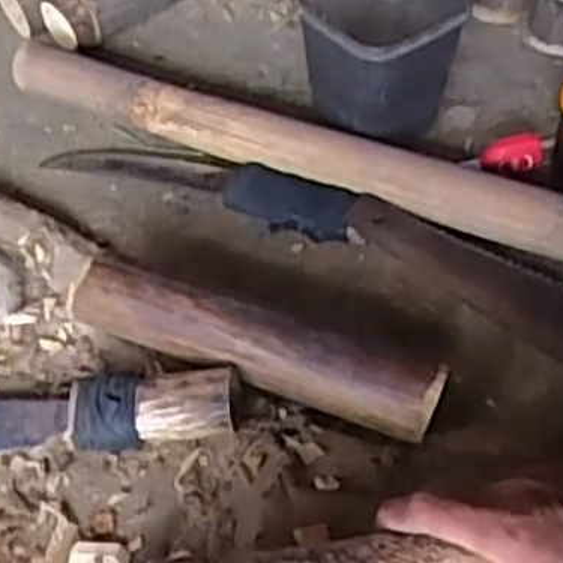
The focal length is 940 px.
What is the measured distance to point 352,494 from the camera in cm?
60.2

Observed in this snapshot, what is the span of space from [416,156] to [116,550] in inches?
14.71

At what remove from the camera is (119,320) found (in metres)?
0.663

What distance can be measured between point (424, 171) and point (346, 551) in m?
0.332

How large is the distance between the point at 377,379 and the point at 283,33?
0.452 metres

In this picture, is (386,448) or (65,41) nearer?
(386,448)

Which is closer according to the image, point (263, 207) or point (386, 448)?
point (386, 448)

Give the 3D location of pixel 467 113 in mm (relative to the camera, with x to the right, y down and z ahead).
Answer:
(168, -152, 852)

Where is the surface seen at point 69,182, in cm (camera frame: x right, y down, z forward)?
(-18.1, -8.5, 80.4)

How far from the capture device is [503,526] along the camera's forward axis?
0.502 meters

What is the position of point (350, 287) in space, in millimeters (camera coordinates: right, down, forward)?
(54, 4, 734)

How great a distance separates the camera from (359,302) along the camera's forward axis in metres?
0.720

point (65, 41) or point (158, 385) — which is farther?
point (65, 41)

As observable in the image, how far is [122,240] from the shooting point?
2.533ft

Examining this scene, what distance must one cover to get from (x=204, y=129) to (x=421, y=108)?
0.606 ft

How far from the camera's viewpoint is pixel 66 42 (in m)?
0.901

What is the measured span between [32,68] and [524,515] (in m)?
0.582

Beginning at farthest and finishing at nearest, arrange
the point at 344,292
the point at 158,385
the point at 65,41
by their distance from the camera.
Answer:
the point at 65,41 > the point at 344,292 > the point at 158,385

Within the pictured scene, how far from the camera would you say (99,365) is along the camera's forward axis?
0.671m

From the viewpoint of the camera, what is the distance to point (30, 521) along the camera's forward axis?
1.985 feet

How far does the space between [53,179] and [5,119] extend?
99mm

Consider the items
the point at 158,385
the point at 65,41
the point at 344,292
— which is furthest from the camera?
the point at 65,41

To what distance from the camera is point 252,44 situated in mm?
926
